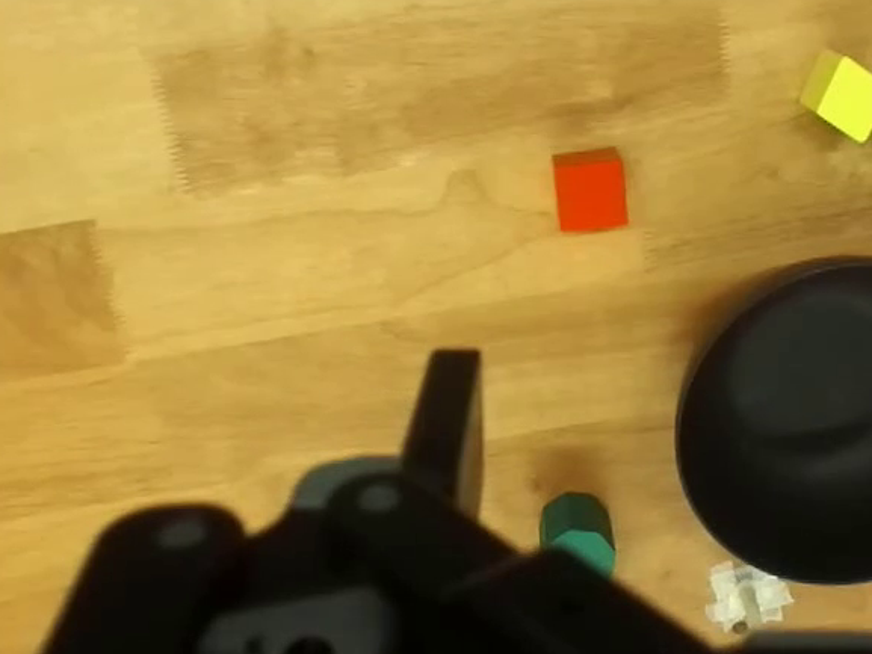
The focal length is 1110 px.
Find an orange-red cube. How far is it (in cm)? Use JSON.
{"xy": [591, 177], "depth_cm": 53.0}
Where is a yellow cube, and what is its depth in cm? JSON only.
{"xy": [845, 94], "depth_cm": 51.2}
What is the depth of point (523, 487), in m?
0.602
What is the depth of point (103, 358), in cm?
56.8
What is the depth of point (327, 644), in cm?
11.4
